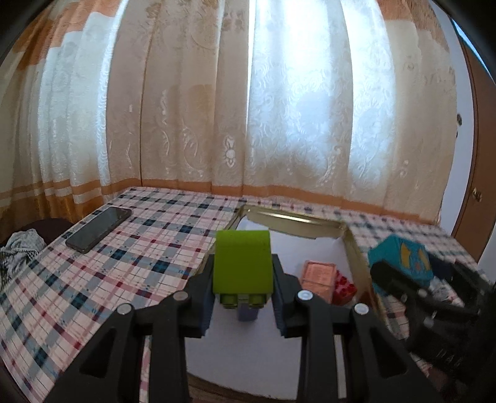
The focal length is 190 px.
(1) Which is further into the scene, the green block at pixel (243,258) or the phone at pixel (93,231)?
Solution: phone
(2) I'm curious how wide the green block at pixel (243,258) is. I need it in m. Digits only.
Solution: 0.030
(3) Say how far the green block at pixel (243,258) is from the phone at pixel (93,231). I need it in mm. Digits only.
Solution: 337
